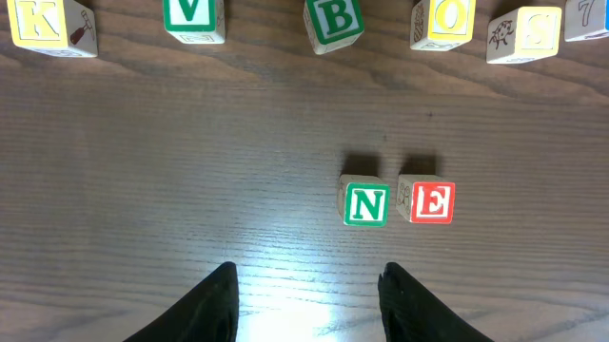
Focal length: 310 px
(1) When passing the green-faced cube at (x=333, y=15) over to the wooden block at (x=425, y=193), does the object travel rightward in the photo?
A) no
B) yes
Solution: B)
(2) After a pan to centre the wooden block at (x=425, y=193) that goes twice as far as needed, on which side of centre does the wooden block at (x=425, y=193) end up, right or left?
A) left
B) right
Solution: A)
